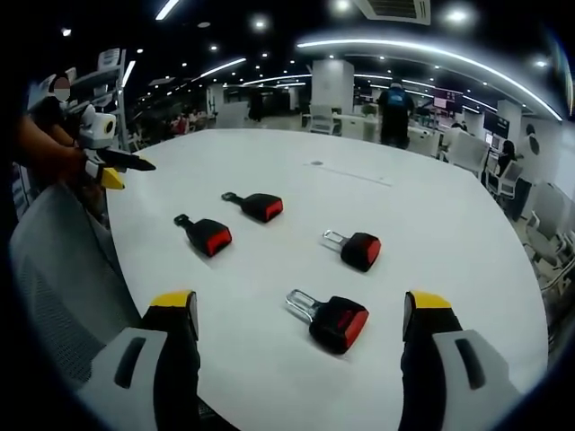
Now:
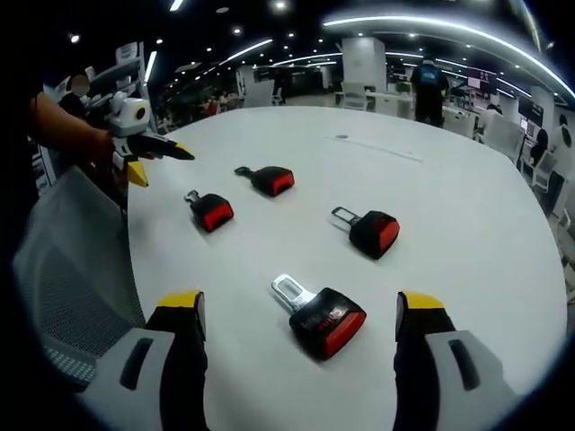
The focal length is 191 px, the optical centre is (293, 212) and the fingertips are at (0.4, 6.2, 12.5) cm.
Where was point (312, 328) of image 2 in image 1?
[332, 328]
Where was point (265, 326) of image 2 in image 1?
[284, 335]
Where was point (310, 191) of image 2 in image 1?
[297, 217]
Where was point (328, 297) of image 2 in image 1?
[338, 303]
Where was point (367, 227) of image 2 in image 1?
[356, 246]
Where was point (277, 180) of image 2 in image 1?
[268, 206]
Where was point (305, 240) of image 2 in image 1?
[302, 260]
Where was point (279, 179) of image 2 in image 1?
[271, 205]
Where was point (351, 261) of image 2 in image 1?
[344, 275]
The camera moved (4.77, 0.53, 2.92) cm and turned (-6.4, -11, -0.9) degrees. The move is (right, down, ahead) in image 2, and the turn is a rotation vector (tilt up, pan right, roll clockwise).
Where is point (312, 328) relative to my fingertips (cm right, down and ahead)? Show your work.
In image 1: (332, 328)
Lens distortion: significant, but it mostly cancels in the depth
Without the rotation = (332, 328) rotated by (6.4, 11, 0.9) degrees = (367, 307)
Disparity in x = 367 - 312 = 55 px
Pixels from centre = 367 - 293 = 74 px
Depth = (focal length * move right - pixels from centre * move ahead) / disparity = (191 * 4.77 - 74 * 2.92) / 55 = (911.07 - 216.08) / 55 = 694.99 / 55 = 12.6 cm
Right of the camera ~ 1.5 cm
Down from the camera ~ 8.9 cm
Offset = (right, down, depth) - fingertips = (1.5, 8.9, 12.6) - (0.4, 6.2, 12.5) = (1.1, 2.7, 0.1) cm
Between the fingers? no
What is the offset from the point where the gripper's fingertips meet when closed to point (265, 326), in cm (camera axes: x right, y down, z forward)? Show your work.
In image 1: (284, 335)
Lens distortion: significant, but it mostly cancels in the depth
Without the rotation = (284, 335) rotated by (6.4, 11, 0.9) degrees = (319, 308)
Disparity in x = 319 - 265 = 54 px
Pixels from centre = 319 - 293 = 26 px
Depth = (focal length * move right - pixels from centre * move ahead) / disparity = (191 * 4.77 - 26 * 2.92) / 54 = (911.07 - 75.92) / 54 = 835.15 / 54 = 15.5 cm
Right of the camera ~ -2.7 cm
Down from the camera ~ 10.8 cm
Offset = (right, down, depth) - fingertips = (-2.7, 10.8, 15.5) - (0.4, 6.2, 12.5) = (-3.1, 4.6, 3.0) cm
Between the fingers? no
